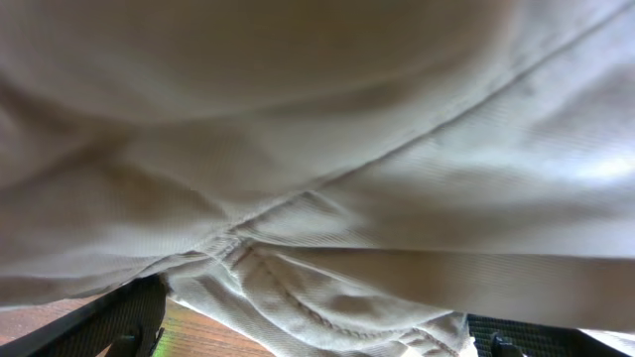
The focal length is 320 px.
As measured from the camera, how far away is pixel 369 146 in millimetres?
67

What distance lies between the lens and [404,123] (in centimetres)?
6.4

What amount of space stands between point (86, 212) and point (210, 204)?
0.03 m

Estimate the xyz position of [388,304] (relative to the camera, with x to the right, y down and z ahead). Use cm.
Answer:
(1.9, 3.3, 8.6)

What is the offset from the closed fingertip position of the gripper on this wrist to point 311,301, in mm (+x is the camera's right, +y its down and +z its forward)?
(-1, -1, -8)

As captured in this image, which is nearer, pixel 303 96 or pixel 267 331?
pixel 303 96

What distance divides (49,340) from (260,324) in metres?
0.05

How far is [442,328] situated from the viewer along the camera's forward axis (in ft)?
0.30

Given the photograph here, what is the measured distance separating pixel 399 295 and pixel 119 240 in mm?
71

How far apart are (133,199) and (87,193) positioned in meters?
0.01

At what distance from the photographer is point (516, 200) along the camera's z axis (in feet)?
0.23

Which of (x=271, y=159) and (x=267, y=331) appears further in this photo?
(x=267, y=331)

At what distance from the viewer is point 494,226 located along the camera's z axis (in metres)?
0.07

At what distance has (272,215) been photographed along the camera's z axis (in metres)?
0.08

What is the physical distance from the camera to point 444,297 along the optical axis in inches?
3.18

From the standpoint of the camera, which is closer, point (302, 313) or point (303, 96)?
point (303, 96)

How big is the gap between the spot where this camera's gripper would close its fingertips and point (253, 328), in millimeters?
22

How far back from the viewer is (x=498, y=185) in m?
0.07

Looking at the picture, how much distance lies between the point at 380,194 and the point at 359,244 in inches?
0.60

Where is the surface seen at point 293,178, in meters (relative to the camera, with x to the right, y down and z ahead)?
(-0.006, 0.000, 0.073)

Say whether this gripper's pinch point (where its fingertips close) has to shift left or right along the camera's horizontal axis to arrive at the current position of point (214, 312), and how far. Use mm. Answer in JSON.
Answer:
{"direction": "left", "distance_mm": 30}

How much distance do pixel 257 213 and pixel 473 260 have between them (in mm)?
54

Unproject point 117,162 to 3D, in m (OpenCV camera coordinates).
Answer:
(-0.046, -0.004, 0.073)

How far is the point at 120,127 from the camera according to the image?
7.0 cm
